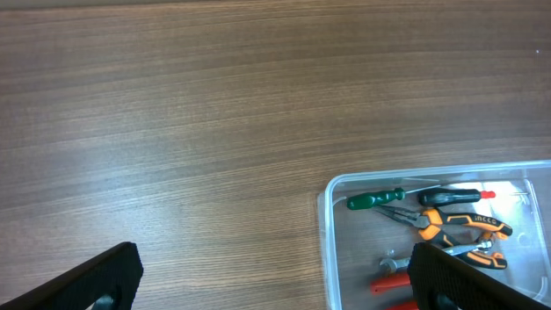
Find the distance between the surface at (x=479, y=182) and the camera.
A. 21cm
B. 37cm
B
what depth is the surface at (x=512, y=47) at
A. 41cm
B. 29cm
A
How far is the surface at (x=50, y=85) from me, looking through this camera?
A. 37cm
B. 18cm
A
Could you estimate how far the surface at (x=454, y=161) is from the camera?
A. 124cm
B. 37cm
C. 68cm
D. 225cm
B
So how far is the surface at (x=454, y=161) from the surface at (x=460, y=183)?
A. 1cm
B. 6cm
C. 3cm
C
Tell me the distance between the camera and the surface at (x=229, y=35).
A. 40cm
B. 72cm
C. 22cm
A
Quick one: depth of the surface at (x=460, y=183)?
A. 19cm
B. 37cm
B
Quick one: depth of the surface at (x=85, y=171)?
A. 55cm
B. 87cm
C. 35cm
C
